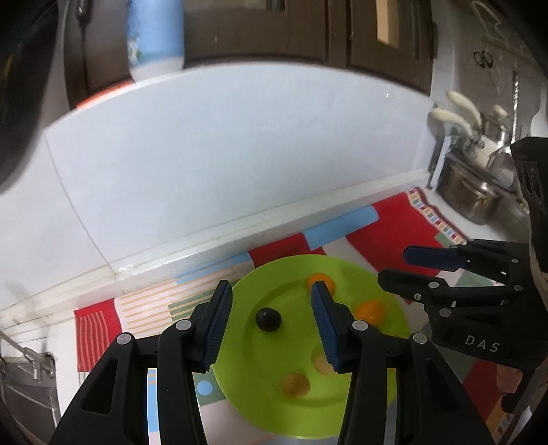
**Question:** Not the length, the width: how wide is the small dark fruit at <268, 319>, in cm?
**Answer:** approximately 2.8 cm

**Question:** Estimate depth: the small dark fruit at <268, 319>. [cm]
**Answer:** approximately 20.2 cm

